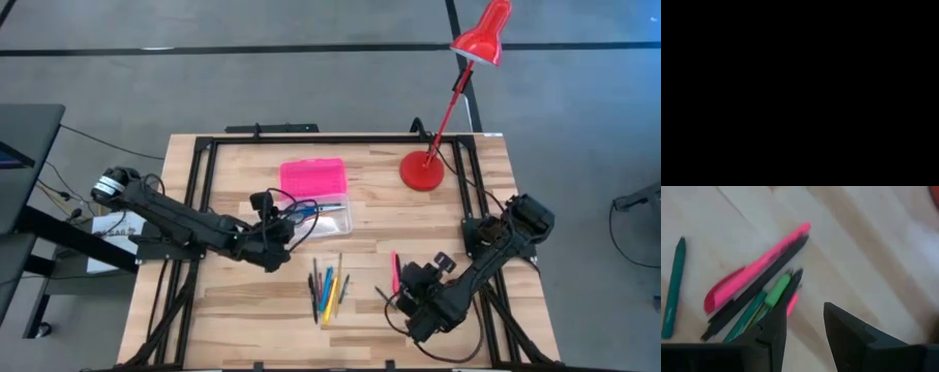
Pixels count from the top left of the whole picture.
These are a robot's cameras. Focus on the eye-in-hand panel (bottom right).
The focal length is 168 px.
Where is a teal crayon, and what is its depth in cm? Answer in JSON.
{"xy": [673, 286], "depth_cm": 14.3}
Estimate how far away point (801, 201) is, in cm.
19.2
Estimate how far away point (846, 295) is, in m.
0.195
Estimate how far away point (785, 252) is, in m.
0.178
